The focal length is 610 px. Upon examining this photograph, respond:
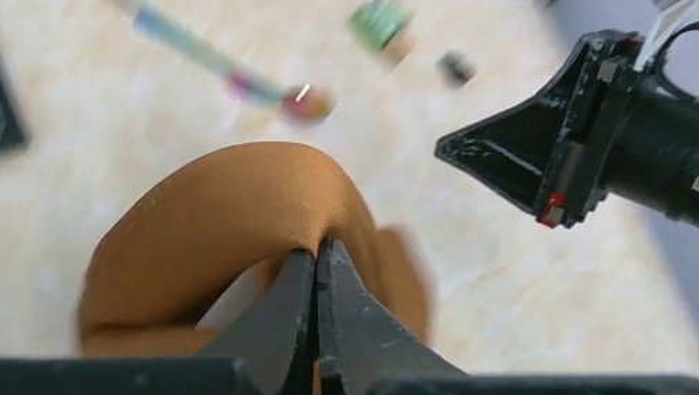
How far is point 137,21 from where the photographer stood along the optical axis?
0.57 meters

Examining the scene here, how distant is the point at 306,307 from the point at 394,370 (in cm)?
2.8

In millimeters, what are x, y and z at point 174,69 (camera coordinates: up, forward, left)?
(122, 564, 167)

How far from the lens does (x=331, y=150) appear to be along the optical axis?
2.015 feet

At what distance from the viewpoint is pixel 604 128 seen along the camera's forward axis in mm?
290

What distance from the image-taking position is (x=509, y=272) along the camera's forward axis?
665mm

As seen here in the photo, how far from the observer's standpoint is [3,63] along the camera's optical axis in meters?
0.48

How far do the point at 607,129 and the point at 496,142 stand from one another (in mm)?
73

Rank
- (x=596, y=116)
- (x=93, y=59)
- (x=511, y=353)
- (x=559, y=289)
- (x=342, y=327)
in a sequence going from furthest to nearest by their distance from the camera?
(x=559, y=289) > (x=511, y=353) > (x=93, y=59) > (x=596, y=116) > (x=342, y=327)

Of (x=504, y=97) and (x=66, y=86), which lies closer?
(x=66, y=86)

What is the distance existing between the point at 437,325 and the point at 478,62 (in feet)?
1.25

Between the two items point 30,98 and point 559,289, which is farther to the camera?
point 559,289

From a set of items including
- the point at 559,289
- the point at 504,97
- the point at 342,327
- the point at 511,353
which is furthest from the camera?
the point at 504,97

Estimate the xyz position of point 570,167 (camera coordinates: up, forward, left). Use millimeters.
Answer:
(15, 308, -110)

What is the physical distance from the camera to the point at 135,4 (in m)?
0.57

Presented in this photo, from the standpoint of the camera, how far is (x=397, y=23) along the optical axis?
724 millimetres

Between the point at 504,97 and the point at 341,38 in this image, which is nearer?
the point at 341,38

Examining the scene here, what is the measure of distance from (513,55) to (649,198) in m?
0.59

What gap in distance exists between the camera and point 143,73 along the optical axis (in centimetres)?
54.5

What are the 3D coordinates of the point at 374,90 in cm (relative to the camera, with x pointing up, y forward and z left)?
(12.2, 68.4, -2.8)

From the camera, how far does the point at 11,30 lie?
49.7 cm

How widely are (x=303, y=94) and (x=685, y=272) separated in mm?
566

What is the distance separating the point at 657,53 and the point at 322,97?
39.0 centimetres
